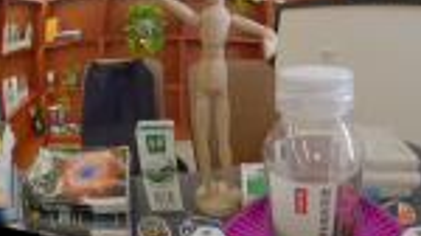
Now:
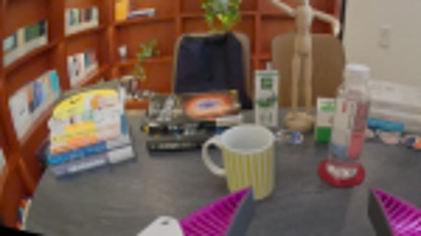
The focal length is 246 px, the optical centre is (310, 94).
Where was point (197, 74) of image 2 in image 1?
[103, 111]
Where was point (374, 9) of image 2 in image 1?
[314, 29]
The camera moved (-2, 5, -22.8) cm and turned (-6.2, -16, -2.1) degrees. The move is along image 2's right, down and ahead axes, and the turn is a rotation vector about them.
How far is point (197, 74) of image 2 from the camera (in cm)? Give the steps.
Match in image 1: (103, 111)
Lens distortion: too large to triangulate
Depth by eye ≈ 104.1 cm
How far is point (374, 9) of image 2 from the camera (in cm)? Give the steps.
Match in image 1: (314, 29)
Lens distortion: too large to triangulate
Depth by eye ≈ 117.4 cm
